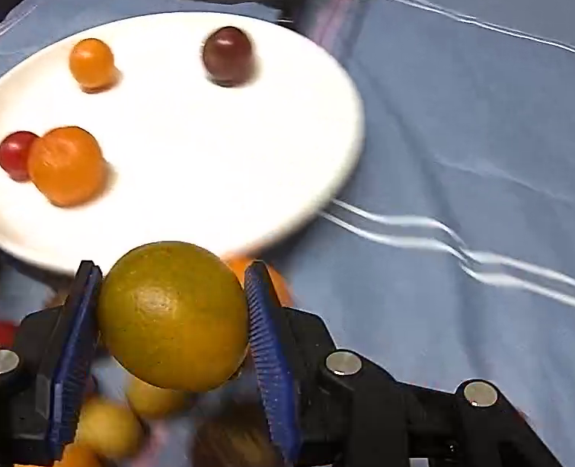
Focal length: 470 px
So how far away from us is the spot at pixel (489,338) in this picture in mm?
219
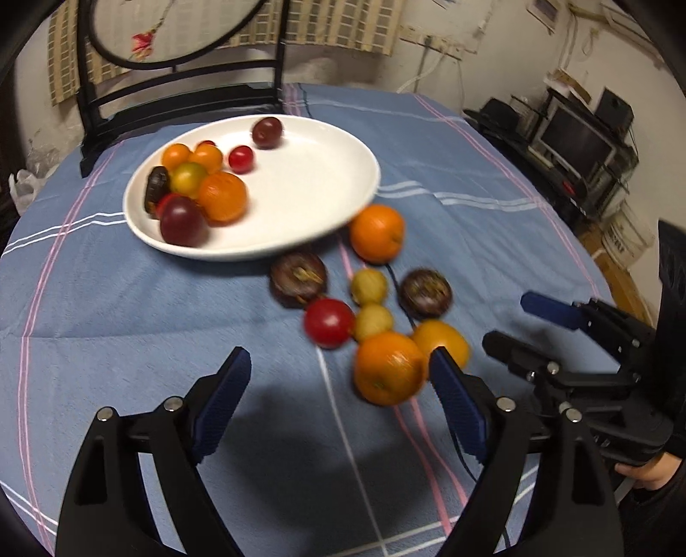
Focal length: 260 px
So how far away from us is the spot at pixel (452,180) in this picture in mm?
325
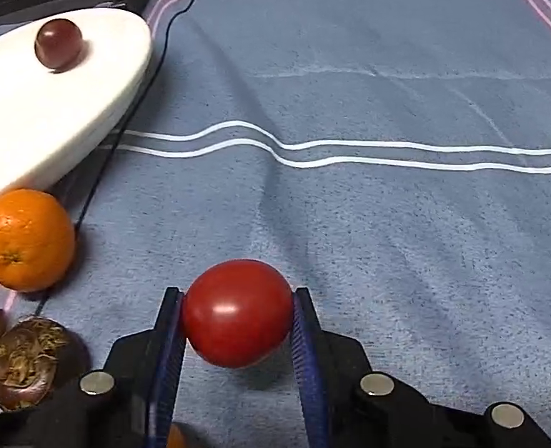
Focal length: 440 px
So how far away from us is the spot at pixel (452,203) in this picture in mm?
185
